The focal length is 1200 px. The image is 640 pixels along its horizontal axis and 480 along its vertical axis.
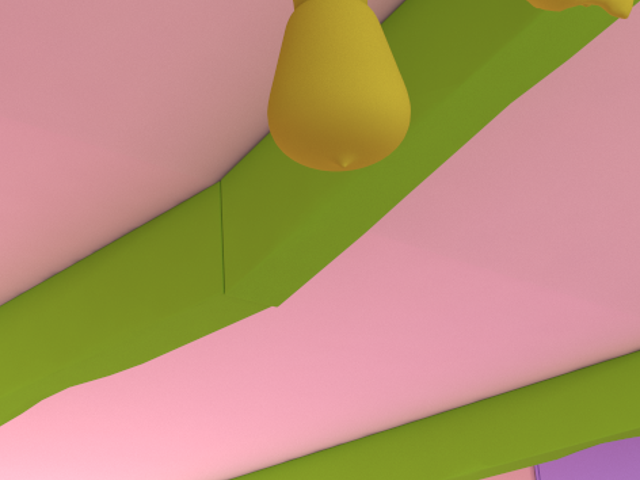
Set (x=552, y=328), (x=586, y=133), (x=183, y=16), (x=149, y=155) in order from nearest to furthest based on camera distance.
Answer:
(x=183, y=16) < (x=149, y=155) < (x=586, y=133) < (x=552, y=328)

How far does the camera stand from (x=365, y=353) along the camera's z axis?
3967 millimetres

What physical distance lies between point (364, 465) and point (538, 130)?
252cm

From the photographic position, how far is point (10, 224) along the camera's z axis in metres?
2.85

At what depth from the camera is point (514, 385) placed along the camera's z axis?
4474mm

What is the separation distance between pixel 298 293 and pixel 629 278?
1.01 metres

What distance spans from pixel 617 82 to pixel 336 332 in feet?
4.44

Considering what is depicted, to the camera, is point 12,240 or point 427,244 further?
point 427,244

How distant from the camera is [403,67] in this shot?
2.33 meters

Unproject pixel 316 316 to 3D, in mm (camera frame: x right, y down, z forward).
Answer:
(-9, 229, 3597)

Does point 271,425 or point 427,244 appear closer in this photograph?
point 427,244

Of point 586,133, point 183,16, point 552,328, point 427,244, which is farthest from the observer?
point 552,328

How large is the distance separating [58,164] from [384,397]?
7.26 ft

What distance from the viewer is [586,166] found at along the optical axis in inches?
119

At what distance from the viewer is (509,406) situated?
4.52 m

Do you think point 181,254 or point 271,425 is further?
point 271,425

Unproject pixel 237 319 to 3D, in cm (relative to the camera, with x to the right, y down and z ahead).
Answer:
(-19, 18, 276)

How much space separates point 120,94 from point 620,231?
5.12 feet

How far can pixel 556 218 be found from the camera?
3.19 metres

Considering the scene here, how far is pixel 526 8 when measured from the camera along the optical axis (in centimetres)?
212

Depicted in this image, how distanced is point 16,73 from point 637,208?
1.73m

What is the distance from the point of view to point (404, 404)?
4621 millimetres

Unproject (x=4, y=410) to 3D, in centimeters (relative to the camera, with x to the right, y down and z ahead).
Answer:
(-86, 47, 334)
